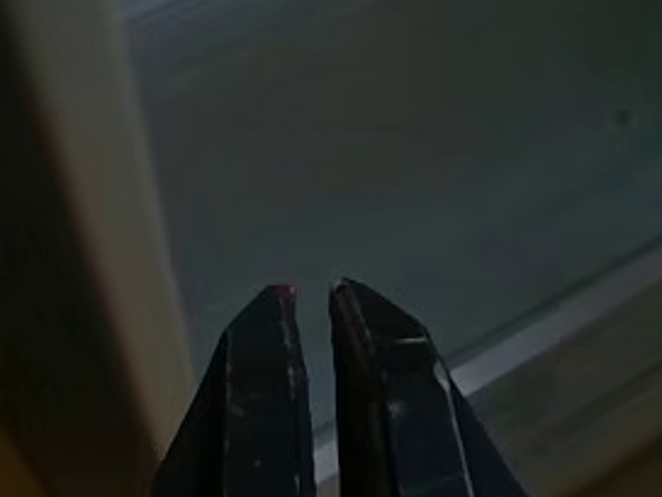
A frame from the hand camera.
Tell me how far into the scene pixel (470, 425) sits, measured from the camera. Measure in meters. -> 0.081m
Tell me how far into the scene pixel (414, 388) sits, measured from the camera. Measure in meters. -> 0.083m
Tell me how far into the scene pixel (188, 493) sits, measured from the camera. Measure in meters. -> 0.076m
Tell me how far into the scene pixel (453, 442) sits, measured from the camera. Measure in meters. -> 0.078m
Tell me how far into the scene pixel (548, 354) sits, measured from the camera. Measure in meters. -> 0.394m
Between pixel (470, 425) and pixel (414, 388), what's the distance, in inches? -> 0.2in
